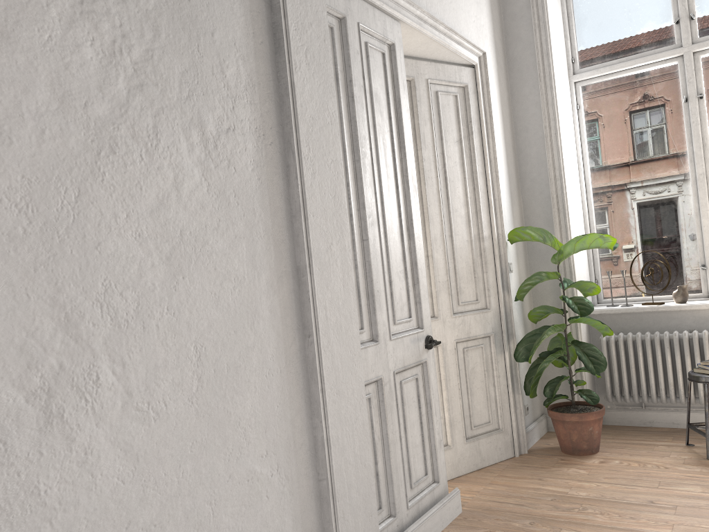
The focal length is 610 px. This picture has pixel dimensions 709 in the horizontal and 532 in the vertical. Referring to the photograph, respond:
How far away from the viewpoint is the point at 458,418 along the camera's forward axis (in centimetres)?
411

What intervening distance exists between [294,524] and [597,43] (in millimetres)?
4563

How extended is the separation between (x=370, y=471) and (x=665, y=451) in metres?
2.49

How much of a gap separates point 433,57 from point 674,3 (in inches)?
83.6

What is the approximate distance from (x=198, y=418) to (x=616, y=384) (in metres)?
3.76

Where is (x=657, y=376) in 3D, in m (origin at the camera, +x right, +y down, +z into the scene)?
(2.35, 0.81, 4.76)

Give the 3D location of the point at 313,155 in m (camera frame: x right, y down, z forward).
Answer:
(-0.18, -0.50, 2.65)

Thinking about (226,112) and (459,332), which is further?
(459,332)

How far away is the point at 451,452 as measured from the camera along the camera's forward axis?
406cm

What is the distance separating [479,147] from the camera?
4.39 m

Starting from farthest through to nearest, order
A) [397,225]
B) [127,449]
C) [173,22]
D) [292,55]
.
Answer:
1. [397,225]
2. [292,55]
3. [173,22]
4. [127,449]

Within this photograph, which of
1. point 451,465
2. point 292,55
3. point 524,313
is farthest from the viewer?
point 524,313

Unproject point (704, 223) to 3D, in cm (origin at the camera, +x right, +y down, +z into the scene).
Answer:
(268, -37, 470)

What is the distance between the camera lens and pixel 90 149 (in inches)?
69.1

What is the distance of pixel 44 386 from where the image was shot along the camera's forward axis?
5.19ft

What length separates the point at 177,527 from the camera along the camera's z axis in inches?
74.3

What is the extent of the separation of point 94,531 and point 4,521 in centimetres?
26

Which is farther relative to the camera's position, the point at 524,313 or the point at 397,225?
the point at 524,313

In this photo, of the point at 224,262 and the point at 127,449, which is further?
the point at 224,262

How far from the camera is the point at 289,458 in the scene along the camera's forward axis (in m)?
2.35

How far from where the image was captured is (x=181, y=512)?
6.26 feet

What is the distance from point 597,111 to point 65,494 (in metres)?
4.88

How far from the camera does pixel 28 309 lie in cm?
156
